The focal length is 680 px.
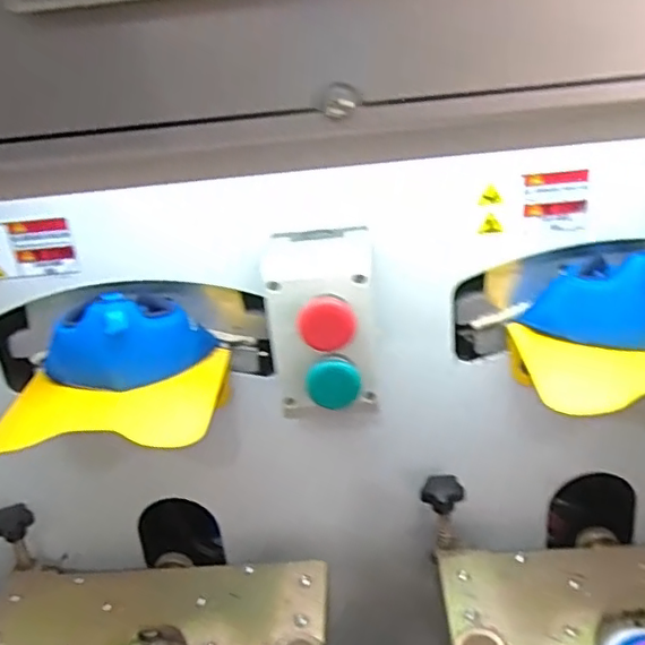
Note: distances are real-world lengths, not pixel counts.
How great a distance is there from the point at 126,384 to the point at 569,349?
0.325m

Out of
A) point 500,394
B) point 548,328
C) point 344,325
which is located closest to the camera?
point 344,325

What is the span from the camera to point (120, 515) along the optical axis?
0.629 m

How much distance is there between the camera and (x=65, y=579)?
1.968 ft

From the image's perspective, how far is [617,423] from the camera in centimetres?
58.4

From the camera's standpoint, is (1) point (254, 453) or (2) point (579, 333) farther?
(1) point (254, 453)

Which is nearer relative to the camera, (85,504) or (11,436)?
(11,436)

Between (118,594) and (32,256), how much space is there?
0.945ft

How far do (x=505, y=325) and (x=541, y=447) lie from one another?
11.8 cm

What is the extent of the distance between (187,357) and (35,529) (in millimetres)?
232

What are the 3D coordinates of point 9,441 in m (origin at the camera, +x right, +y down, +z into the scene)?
(-0.218, 0.083, 0.476)

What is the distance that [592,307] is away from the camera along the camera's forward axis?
478 mm

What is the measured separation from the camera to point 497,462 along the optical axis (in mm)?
587

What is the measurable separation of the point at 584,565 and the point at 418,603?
0.676 ft

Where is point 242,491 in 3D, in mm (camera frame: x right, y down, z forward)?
(-74, 157, 634)

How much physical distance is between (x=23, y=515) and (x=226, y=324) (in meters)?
0.248

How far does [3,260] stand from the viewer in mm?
534

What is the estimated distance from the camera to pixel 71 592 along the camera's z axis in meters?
0.579

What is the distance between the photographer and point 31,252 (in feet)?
1.720

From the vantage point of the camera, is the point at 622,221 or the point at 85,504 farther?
the point at 85,504

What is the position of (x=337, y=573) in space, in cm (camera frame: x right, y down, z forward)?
(1.5, 24.2, 66.0)

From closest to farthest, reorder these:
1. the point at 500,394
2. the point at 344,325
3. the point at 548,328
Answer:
the point at 344,325 < the point at 548,328 < the point at 500,394

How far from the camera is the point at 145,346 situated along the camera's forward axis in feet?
1.615
